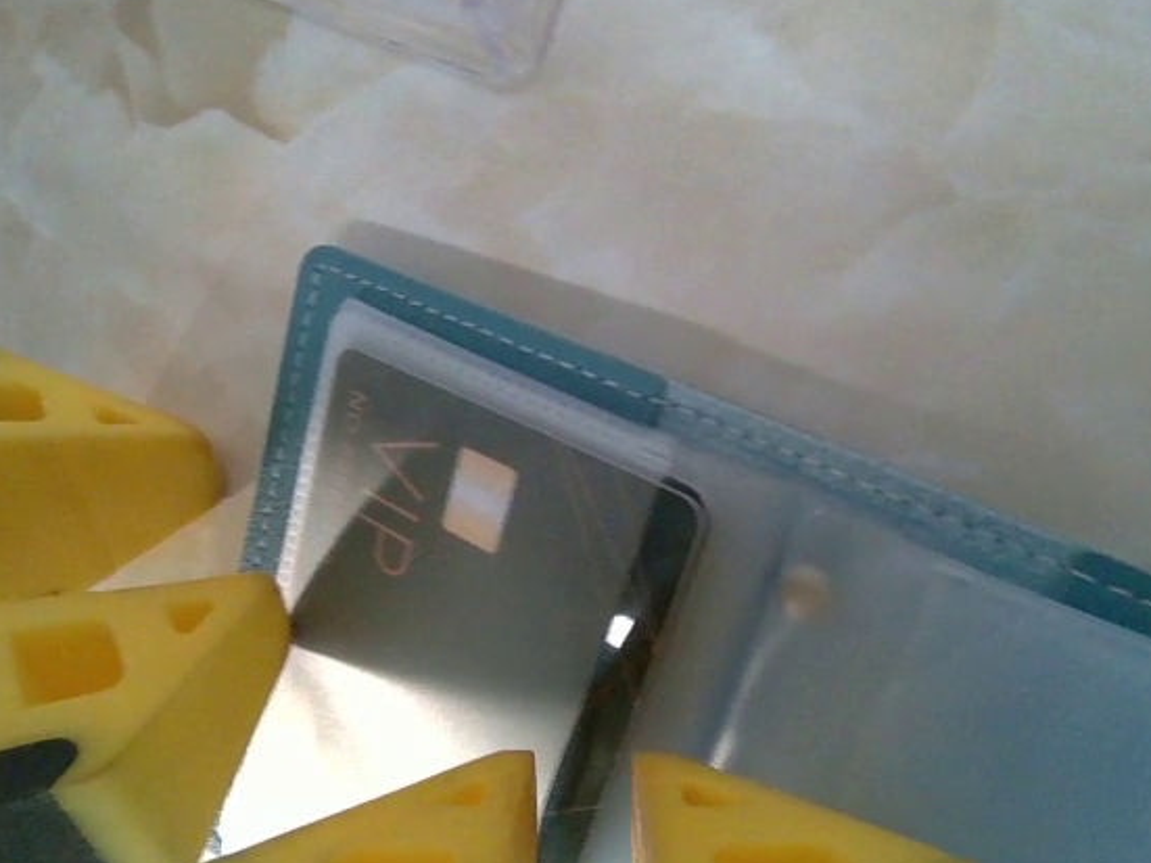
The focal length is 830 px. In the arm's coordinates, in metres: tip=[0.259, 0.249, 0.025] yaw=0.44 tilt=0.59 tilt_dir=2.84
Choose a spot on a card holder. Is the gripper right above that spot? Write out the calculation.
Card holder: pixel (884, 650)
Where the gripper would land: (596, 785)
Error right in the picture ≈ 0.030 m
Error up in the picture ≈ 0.018 m
Picture right, in the arm's axes = (cos(yaw), sin(yaw)) = (cos(0.44), sin(0.44)) = (0.905, 0.426)
Picture up, in the arm's axes = (-sin(yaw), cos(yaw)) = (-0.426, 0.905)
Move = error right · picture right + error up · picture up = 0.030 · (0.905, 0.426) + 0.018 · (-0.426, 0.905) = (0.019, 0.029) m
New position = tip + move = (0.259, 0.249) + (0.019, 0.029) = (0.278, 0.278) m
Distance to move = √(0.019² + 0.029²) = 0.035 m
Lined up (within 0.02 m)? 0.035 ≥ 0.02, so no
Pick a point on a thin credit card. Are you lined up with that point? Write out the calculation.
Thin credit card: pixel (489, 569)
Where the gripper would land: (596, 785)
Error right in the picture ≈ -0.013 m
Error up in the picture ≈ 0.025 m
Picture right, in the arm's axes = (cos(yaw), sin(yaw)) = (cos(0.44), sin(0.44)) = (0.905, 0.426)
Picture up, in the arm's axes = (-sin(yaw), cos(yaw)) = (-0.426, 0.905)
Move = error right · picture right + error up · picture up = -0.013 · (0.905, 0.426) + 0.025 · (-0.426, 0.905) = (-0.022, 0.017) m
New position = tip + move = (0.259, 0.249) + (-0.022, 0.017) = (0.237, 0.266) m
Distance to move = √((-0.022)² + 0.017²) = 0.028 m
Lined up (within 0.02 m)? 0.028 ≥ 0.02, so no
